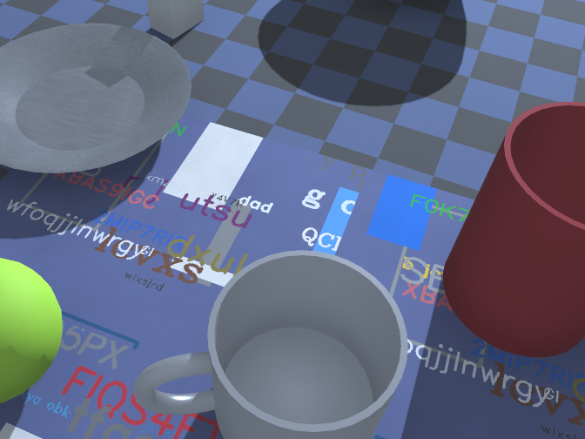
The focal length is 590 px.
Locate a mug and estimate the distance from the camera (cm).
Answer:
(292, 353), 33.3 cm

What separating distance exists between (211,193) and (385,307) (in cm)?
17.4

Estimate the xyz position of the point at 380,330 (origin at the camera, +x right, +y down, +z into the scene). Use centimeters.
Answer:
(4.3, 5.4, 29.1)

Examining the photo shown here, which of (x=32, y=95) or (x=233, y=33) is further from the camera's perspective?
(x=233, y=33)

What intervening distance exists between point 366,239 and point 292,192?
0.205 ft

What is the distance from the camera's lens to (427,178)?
1.411 feet

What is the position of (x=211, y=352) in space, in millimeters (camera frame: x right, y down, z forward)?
(-35, 57, 252)

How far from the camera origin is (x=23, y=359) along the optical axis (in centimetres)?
27.4

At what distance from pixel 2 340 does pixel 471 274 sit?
0.802ft

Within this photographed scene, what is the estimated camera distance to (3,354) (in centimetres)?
26.7

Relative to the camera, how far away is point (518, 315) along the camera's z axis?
32.0 centimetres

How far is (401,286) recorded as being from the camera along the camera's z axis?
0.37 metres

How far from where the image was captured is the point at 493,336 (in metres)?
0.34

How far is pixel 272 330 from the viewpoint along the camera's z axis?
1.118 ft

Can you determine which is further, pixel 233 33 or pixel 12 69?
pixel 233 33

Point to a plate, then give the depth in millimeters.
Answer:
[72,97], 456 millimeters

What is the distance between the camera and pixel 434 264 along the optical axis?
1.256 feet

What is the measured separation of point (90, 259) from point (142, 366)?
3.28 inches
